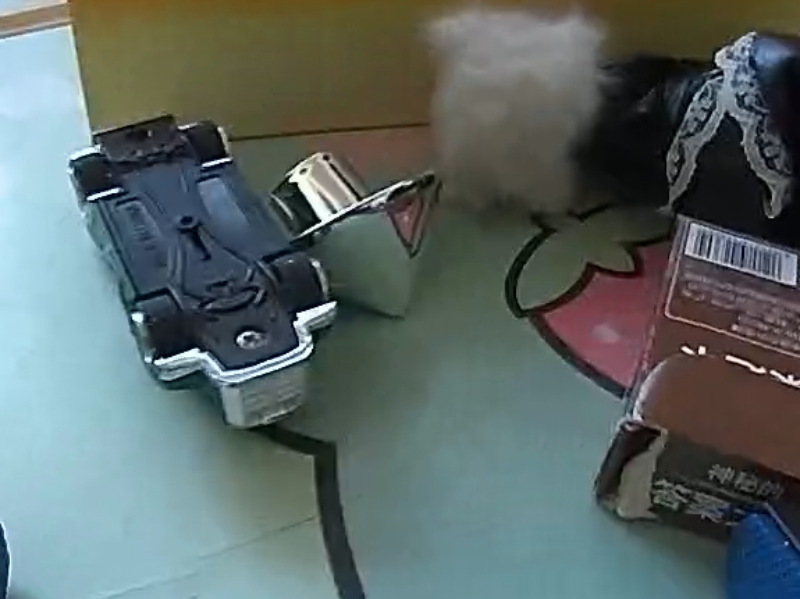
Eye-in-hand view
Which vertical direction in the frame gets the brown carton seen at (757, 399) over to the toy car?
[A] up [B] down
A
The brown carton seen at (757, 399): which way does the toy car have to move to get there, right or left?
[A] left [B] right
B
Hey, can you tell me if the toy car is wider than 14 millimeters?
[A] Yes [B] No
A
